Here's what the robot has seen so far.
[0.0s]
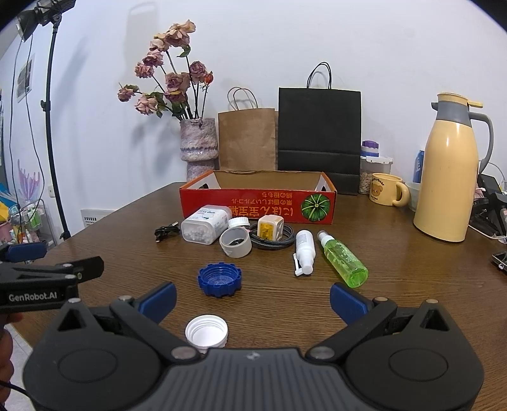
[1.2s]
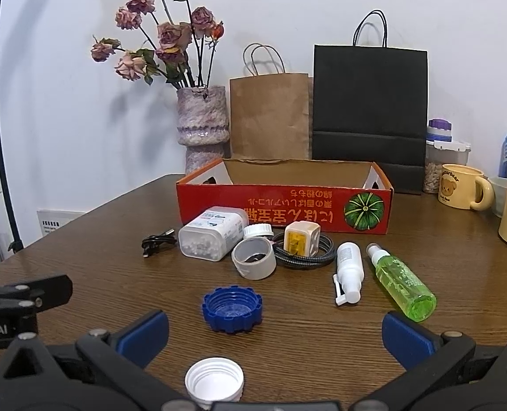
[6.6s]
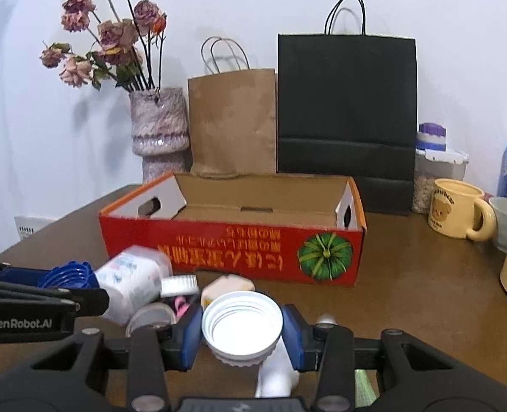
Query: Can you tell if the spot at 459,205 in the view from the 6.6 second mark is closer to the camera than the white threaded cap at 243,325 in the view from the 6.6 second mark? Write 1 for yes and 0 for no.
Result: 0
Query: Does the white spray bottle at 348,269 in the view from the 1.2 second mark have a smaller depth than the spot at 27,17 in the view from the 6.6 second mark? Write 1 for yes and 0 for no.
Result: 1
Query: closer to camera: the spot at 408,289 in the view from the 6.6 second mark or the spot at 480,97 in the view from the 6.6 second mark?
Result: spot at 408,289 in the view from the 6.6 second mark
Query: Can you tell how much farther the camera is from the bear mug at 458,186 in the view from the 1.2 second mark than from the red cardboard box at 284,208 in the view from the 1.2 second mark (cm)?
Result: 8.4
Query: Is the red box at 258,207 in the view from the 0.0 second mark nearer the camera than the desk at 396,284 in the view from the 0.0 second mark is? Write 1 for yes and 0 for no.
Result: 0
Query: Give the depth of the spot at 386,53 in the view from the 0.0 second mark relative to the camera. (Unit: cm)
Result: 56.9
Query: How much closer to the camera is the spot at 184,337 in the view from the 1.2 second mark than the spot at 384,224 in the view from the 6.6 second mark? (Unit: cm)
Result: 24.7
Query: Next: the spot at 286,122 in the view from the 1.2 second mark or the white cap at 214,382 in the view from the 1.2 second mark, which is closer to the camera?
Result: white cap at 214,382 in the view from the 1.2 second mark
